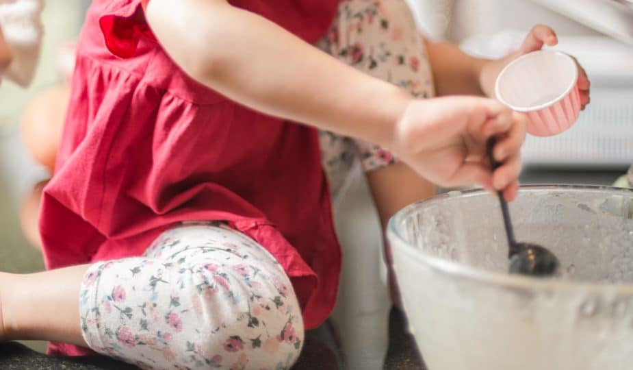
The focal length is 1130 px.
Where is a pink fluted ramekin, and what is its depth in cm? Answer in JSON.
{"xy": [542, 90], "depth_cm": 97.9}
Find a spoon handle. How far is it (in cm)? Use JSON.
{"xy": [503, 201], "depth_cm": 78.2}
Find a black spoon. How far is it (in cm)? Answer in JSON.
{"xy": [523, 251], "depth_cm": 80.6}
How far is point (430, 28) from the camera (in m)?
1.15
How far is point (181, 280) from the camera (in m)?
0.88
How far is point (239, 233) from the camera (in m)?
0.97
